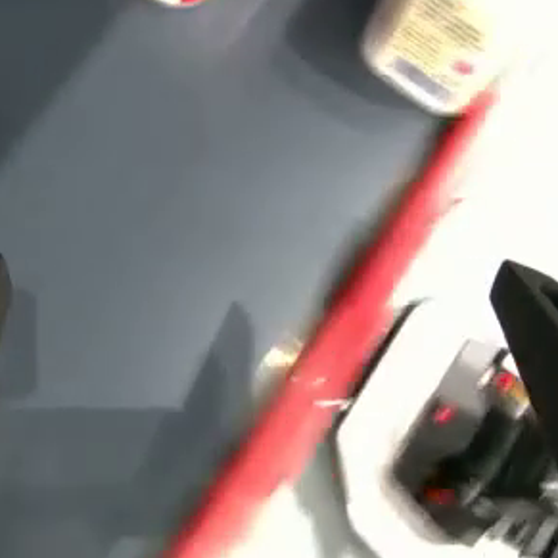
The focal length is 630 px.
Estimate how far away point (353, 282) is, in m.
0.26
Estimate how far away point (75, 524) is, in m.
0.24
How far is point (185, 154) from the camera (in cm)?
26.0
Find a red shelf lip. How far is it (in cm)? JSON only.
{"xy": [275, 451], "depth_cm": 23.8}
